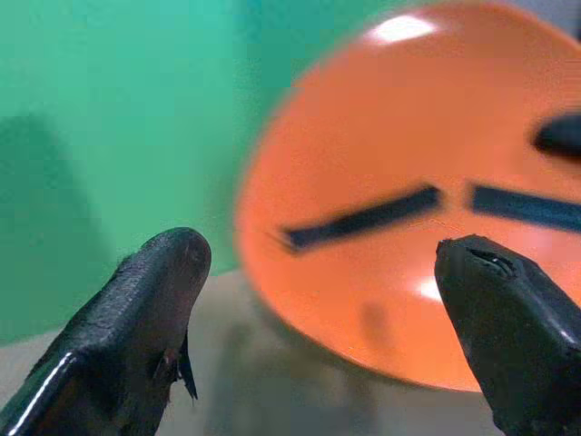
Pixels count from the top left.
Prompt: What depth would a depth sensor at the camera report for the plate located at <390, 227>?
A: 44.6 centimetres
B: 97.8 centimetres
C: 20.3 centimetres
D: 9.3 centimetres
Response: C: 20.3 centimetres

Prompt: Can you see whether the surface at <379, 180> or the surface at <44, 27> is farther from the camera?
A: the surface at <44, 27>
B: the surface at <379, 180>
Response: A: the surface at <44, 27>

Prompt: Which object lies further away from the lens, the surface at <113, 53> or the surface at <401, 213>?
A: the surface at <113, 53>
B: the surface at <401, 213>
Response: A: the surface at <113, 53>

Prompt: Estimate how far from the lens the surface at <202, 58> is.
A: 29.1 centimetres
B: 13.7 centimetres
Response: A: 29.1 centimetres

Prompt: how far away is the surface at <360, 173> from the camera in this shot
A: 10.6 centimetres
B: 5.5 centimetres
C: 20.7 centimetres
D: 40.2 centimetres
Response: C: 20.7 centimetres

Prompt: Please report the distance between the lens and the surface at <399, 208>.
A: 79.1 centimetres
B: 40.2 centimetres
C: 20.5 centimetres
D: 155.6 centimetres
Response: C: 20.5 centimetres

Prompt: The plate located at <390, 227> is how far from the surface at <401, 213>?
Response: 1.0 centimetres

